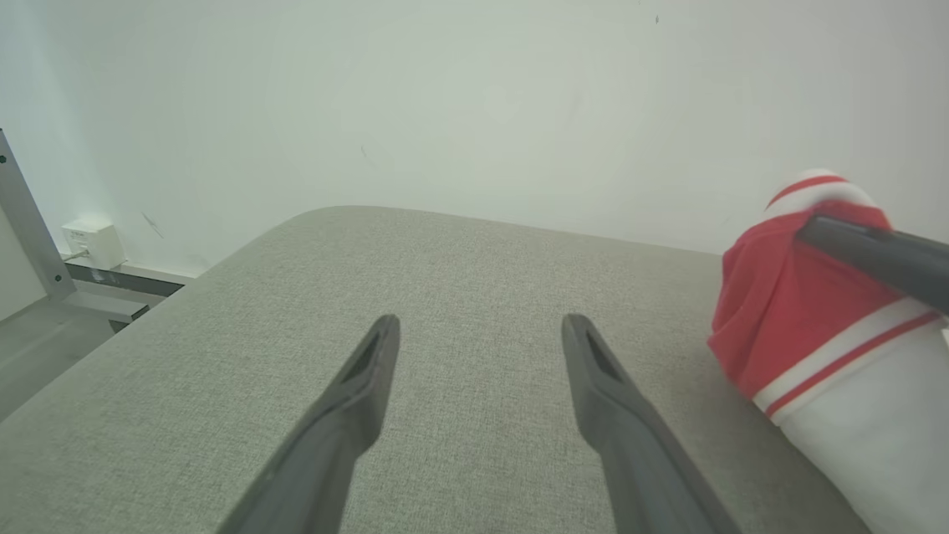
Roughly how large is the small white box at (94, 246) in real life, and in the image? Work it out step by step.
Real size ≈ 10.2 cm
Edge pixels: (84, 220), (103, 269)
Size in the image = √((103 - 84)² + (269 - 220)²) = 53 px
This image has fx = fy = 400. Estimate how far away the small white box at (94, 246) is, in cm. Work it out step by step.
Distance = focal length × real size / size in the image = 400 × 10.2 / 53 = 77.0 cm
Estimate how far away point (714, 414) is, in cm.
24.6
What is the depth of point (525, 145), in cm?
60.7
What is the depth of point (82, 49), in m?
0.625
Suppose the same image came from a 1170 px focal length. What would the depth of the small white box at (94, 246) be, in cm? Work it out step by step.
Distance = focal length × real size / size in the image = 1170 × 10.2 / 53 = 225.2 cm
